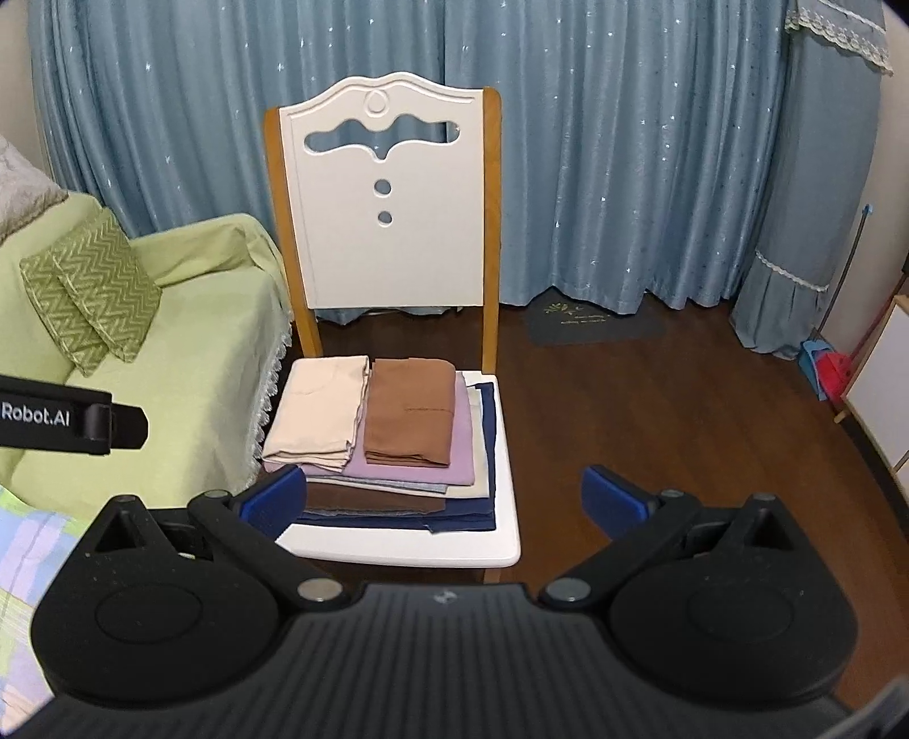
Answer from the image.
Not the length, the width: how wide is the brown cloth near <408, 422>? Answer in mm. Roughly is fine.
113 mm.
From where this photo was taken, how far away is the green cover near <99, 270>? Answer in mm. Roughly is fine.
803 mm.
